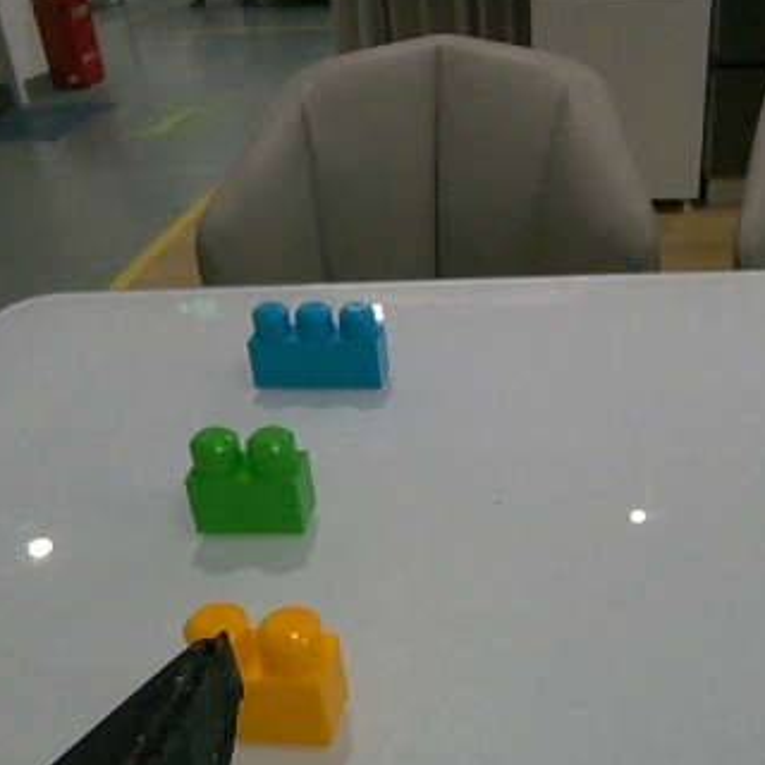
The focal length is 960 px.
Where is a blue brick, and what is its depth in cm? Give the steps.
Position in the image: (307, 350)
Edges: (249, 344), (386, 344)
Apparent size = 386 − 249 = 137 px
Physical size ≈ 9.9 cm
Depth = focal length × physical size ÷ apparent size = 960 × 9.9 ÷ 137 = 69.4 cm
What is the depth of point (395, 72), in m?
1.039
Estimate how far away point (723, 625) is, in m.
0.473
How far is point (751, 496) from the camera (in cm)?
57.1
